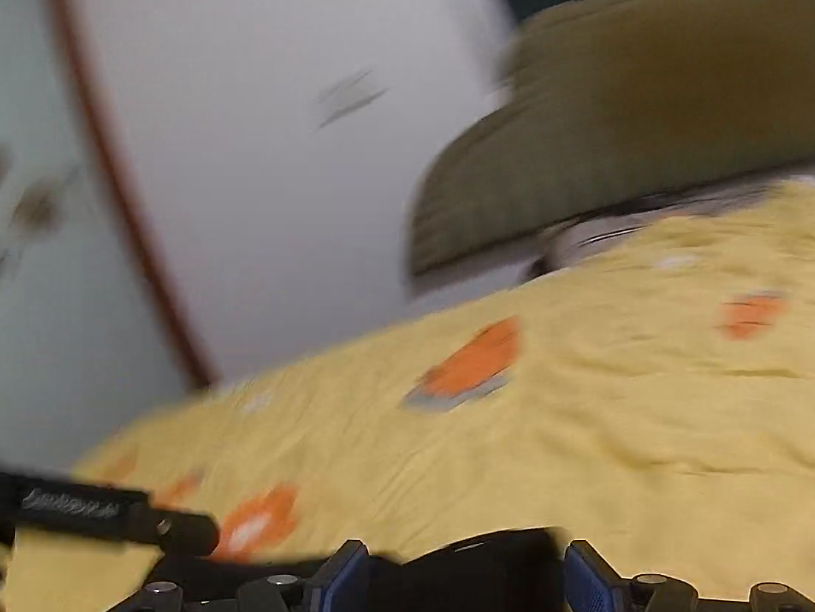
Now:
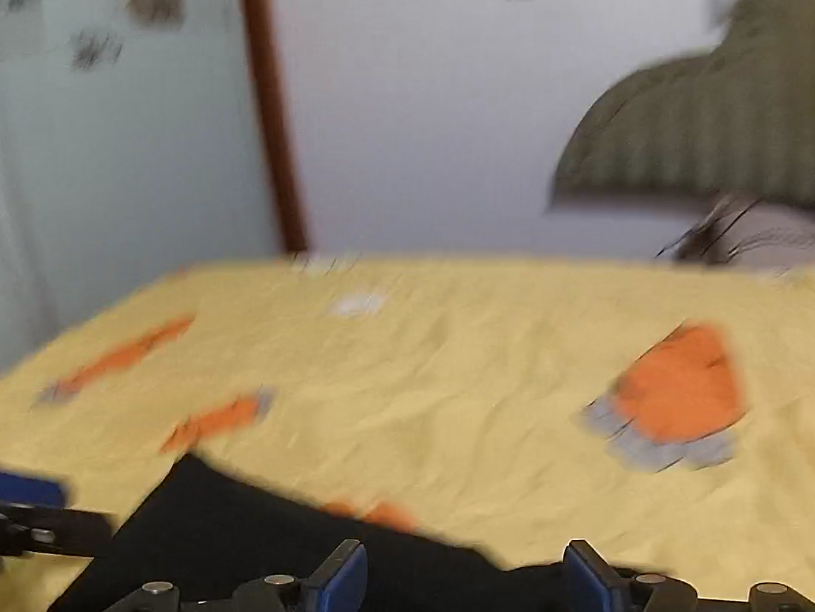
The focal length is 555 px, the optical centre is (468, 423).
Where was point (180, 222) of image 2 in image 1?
[108, 400]
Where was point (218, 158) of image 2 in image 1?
[125, 337]
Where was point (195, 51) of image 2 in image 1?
[80, 247]
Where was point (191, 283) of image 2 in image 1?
[130, 435]
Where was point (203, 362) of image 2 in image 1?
[152, 473]
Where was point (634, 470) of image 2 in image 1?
[436, 415]
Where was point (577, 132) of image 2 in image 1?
[413, 221]
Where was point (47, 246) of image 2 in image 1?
[3, 440]
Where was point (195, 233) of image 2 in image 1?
[123, 407]
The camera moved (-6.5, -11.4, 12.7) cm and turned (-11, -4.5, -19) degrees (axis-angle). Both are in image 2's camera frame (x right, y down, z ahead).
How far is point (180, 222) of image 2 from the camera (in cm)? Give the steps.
Same point in image 1: (108, 400)
Lens distortion: too large to triangulate
Depth ≈ 110.2 cm
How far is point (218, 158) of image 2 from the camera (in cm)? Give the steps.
Same point in image 1: (125, 337)
Lens distortion: too large to triangulate
Depth ≈ 117.5 cm
